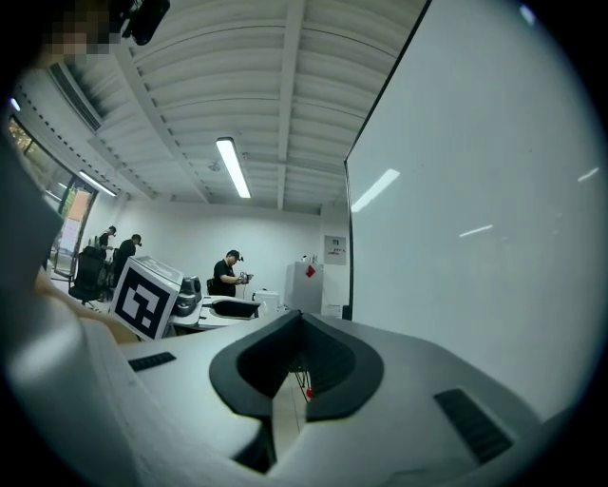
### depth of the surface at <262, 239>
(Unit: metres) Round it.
Depth: 2.65m.

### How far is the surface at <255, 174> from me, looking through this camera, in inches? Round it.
Depth: 80in.

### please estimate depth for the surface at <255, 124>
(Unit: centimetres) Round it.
Looks like 122cm.

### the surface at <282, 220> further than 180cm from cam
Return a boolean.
true

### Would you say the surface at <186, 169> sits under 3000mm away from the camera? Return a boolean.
true

